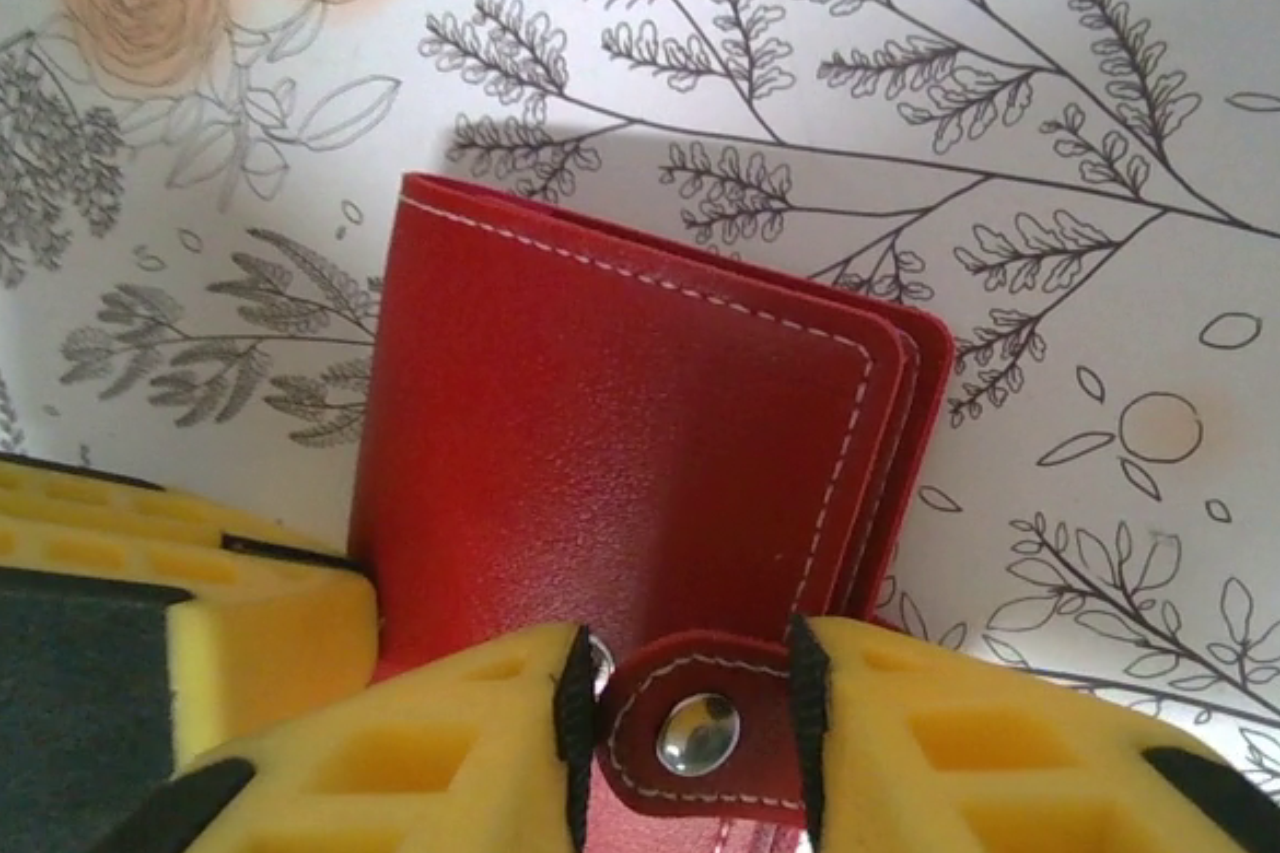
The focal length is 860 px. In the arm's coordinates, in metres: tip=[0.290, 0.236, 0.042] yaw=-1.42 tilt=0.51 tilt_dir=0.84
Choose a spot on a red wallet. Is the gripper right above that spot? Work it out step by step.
Red wallet: at (644, 438)
Spot straight below the gripper: (693, 659)
Offset right in the picture: about -0.008 m
Offset up in the picture: about 0.023 m
Picture right, in the arm's axes = (cos(yaw), sin(yaw)) = (cos(-1.42), sin(-1.42)) = (0.150, -0.989)
Picture up, in the arm's axes = (-sin(yaw), cos(yaw)) = (0.989, 0.150)
Move = offset right * picture right + offset up * picture up = -0.008 * (0.150, -0.989) + 0.023 * (0.989, 0.150) = (0.022, 0.011) m
Target = tip + move = (0.290, 0.236) + (0.022, 0.011) = (0.312, 0.247) m
Distance to move = sqrt(0.022^2 + 0.011^2) = 0.025 m
Lined up (within 0.02 m)? 0.025 >= 0.02, so no
